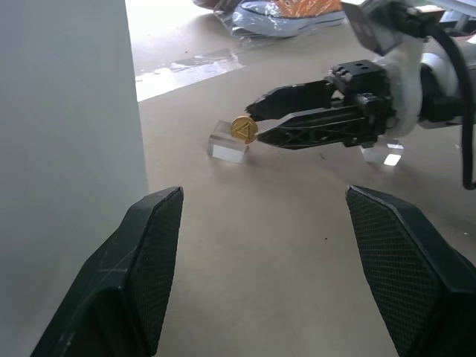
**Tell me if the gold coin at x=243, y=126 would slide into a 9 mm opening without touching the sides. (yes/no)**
no

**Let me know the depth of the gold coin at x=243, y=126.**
24.2 cm

